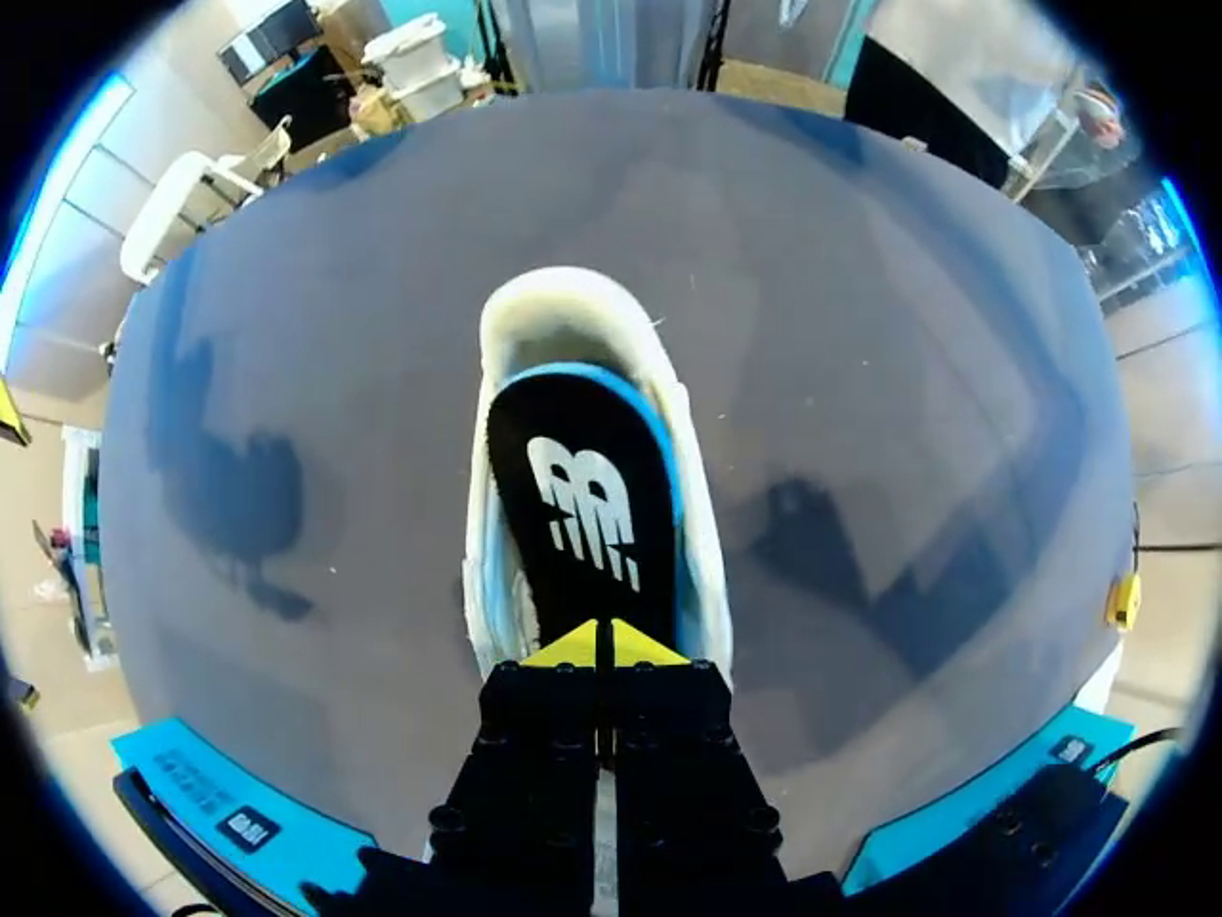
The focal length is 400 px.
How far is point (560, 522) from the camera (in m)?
0.126
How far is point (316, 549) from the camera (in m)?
0.208
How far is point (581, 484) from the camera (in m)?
0.118
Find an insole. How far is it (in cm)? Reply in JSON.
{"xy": [579, 444], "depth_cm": 11.2}
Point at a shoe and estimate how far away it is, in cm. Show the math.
Position in the image: (592, 524)
Opposite edges: (472, 471), (705, 476)
Span in pixels = √((705 - 472)² + (476 - 471)²) = 233 px
Physical span ≈ 7.2 cm
Distance from the camera = focal length · physical span / span in pixels = 400 · 7.2 / 233 = 12.4 cm
